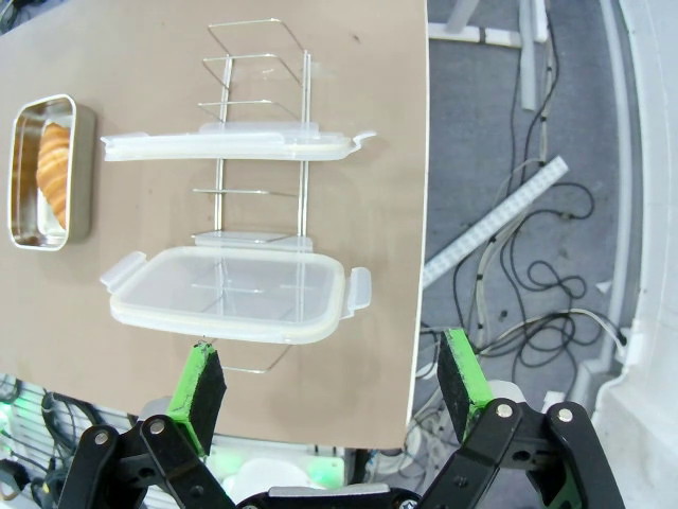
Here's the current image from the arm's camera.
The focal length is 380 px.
The photo places the spot at (253, 113) at a depth of 37.7 centimeters.
A straight line from the spot at (253, 113) to the spot at (556, 262) would be 122.1 centimeters long.
The Euclidean distance from the spot at (471, 237) to the spot at (100, 320) measures 110.7 centimeters.
From the viewpoint of this photo, the spot at (471, 237) is 123.0 centimeters away.
The distance between the lens and the spot at (556, 262) is 122.6 centimeters.
Between the spot at (100, 320) and the spot at (430, 34), the one that lies farther from the camera is the spot at (430, 34).
